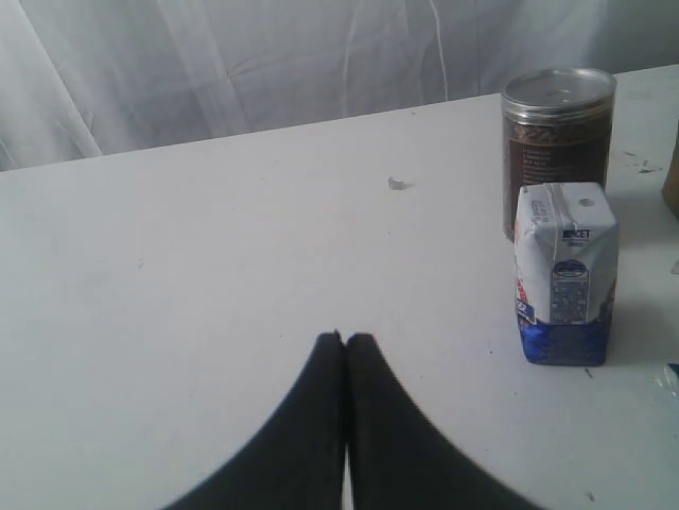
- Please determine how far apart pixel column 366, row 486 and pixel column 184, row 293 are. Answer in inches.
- roughly 16.1 in
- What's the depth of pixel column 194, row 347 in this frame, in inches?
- roughly 15.3 in
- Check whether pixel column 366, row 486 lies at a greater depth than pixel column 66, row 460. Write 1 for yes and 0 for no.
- 0
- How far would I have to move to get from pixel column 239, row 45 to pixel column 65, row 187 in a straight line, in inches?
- roughly 12.5 in
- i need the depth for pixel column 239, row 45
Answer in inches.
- roughly 30.6 in
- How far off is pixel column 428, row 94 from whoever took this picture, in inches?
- roughly 31.2 in
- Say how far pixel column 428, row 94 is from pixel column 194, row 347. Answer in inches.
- roughly 21.9 in
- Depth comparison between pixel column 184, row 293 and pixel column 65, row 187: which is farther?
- pixel column 65, row 187
